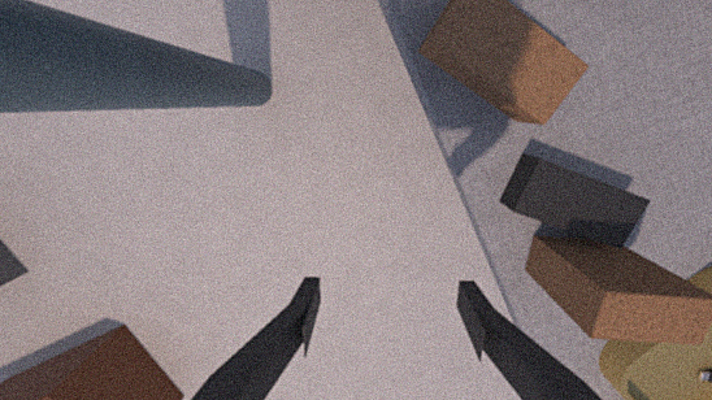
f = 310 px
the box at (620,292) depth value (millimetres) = 170
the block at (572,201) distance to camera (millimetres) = 212
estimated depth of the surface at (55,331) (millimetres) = 1065
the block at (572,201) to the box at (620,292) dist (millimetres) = 66
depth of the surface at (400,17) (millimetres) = 204
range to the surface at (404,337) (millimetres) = 1043
